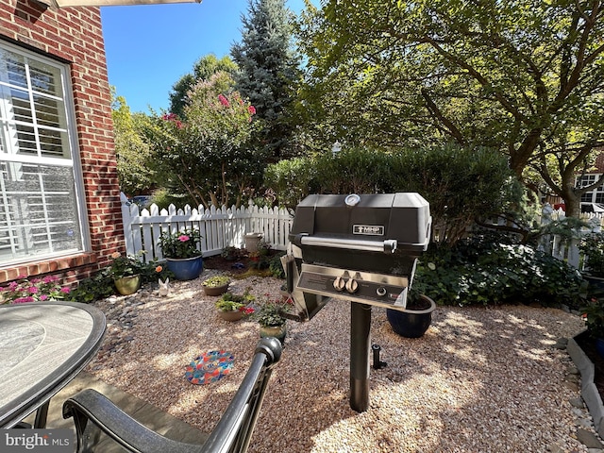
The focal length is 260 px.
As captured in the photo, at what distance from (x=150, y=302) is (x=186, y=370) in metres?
1.66

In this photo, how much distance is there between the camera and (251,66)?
7742mm

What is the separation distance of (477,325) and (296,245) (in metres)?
2.62

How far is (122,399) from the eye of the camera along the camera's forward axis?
5.97 ft

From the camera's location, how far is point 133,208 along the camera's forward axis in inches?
158

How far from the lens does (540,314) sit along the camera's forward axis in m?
3.17

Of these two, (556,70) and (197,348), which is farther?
(556,70)

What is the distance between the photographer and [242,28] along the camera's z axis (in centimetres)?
790

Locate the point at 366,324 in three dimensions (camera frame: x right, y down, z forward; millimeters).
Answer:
(385, 582, 1555)

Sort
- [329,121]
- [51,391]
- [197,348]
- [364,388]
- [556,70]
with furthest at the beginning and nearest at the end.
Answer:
[329,121] > [556,70] > [197,348] > [364,388] > [51,391]

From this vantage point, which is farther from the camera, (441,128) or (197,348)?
(441,128)

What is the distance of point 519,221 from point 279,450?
500 centimetres

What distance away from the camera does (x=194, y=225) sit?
5.11m

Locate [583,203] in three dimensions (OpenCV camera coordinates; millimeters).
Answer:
(13117, -1077, 12148)

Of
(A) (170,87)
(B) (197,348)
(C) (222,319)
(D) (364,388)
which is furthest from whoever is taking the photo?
(A) (170,87)

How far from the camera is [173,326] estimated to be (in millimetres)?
2842

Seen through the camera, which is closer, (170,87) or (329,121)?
(329,121)

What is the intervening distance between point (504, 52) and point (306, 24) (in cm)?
443

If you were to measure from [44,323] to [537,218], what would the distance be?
251 inches

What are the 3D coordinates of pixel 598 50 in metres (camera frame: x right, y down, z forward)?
(4.59, -2.72, 4.03)

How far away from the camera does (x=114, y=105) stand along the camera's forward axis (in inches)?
581

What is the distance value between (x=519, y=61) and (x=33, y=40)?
6.73m

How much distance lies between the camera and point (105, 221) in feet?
11.8
